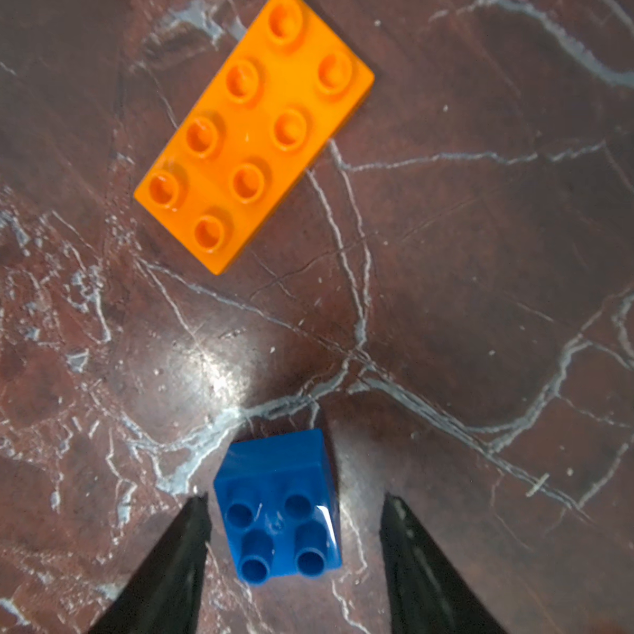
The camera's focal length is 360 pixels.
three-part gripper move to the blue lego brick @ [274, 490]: 0.6 cm left, 0.3 cm up, 0.5 cm forward
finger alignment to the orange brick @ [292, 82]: 0.1 cm left, 9.6 cm up
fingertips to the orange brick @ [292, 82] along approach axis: 4.3 cm
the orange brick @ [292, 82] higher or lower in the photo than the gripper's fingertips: higher
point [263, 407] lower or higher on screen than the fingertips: higher
